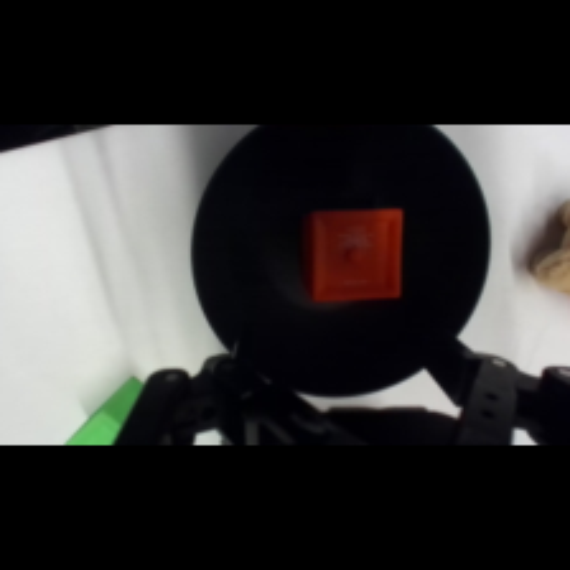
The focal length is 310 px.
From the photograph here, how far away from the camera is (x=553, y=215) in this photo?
0.793 feet

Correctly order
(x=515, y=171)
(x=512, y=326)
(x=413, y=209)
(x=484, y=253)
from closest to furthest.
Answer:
1. (x=484, y=253)
2. (x=413, y=209)
3. (x=515, y=171)
4. (x=512, y=326)

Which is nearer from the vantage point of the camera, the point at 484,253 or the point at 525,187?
the point at 484,253

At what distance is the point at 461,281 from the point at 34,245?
0.301m

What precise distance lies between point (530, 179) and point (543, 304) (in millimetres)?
101

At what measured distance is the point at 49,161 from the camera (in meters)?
0.219

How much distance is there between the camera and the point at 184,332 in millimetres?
245

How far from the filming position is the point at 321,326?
0.239 metres

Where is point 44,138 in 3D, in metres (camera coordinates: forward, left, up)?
(0.216, 0.170, 0.106)

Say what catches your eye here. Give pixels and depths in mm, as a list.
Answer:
- black bowl (255,204): 221 mm
- red cube (357,255): 189 mm

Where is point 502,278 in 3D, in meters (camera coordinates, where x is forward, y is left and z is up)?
(0.248, -0.175, 0.008)

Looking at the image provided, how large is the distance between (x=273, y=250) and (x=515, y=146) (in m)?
0.199

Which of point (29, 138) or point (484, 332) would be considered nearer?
point (29, 138)

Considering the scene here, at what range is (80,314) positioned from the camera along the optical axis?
239 millimetres

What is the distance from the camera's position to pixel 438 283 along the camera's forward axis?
207mm

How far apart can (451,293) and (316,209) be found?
0.357ft

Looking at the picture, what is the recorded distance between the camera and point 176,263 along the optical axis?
0.773ft

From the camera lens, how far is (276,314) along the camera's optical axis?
23.5cm
